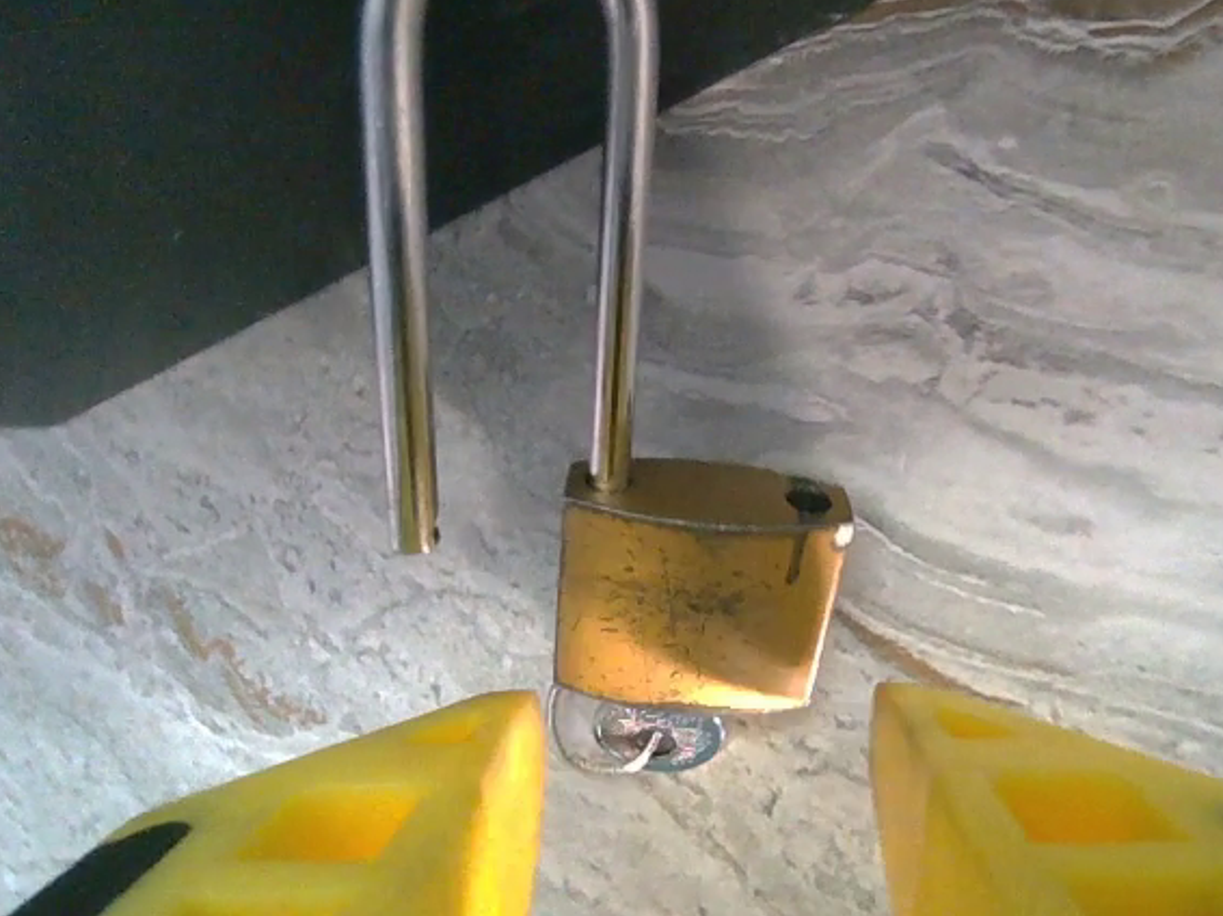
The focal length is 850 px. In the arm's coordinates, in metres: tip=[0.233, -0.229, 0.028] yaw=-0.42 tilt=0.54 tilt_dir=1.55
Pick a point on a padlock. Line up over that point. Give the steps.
Padlock: pixel (701, 567)
Spot straight below the gripper: (701, 735)
Offset right in the picture ≈ 0.002 m
Offset up in the picture ≈ 0.020 m
Picture right, in the arm's axes = (cos(yaw), sin(yaw)) = (cos(-0.42), sin(-0.42)) = (0.913, -0.408)
Picture up, in the arm's axes = (-sin(yaw), cos(yaw)) = (0.408, 0.913)
Move = offset right × picture right + offset up × picture up = 0.002 × (0.913, -0.408) + 0.020 × (0.408, 0.913) = (0.010, 0.017) m
Goal = tip + move = (0.233, -0.229) + (0.010, 0.017) = (0.243, -0.212) m
Length of the move = √(0.010² + 0.017²) = 0.01972 m
Lined up before the move (within 0.02 m)? 0.01972 < 0.02, so yes
